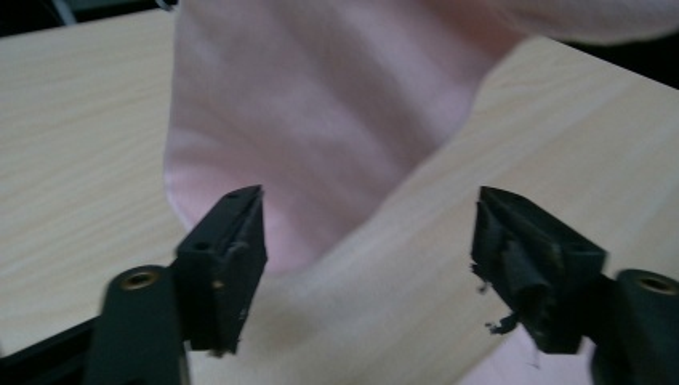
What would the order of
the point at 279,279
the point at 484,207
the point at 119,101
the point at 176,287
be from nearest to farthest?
the point at 176,287 < the point at 484,207 < the point at 279,279 < the point at 119,101

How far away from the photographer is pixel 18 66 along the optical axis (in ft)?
1.022

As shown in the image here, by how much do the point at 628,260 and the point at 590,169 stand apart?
0.080 metres

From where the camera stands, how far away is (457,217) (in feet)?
0.710

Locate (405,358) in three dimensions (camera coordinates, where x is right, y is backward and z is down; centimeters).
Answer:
(3.0, -15.9, 7.6)

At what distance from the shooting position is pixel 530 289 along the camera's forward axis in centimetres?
7.5

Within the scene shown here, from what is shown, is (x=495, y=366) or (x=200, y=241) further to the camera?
(x=495, y=366)

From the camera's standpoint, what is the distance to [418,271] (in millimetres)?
190

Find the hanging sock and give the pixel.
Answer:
[321, 113]

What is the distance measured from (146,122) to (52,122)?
6.9 centimetres

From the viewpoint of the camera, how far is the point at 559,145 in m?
0.271

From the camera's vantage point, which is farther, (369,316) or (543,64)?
(543,64)

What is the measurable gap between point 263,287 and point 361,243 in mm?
59

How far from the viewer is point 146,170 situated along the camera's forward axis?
23.3 cm

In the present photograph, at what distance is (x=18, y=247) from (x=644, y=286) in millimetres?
264

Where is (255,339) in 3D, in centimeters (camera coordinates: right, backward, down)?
(-4.0, -16.3, 6.9)

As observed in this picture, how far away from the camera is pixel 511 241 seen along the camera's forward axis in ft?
0.274

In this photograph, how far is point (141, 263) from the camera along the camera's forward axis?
186mm
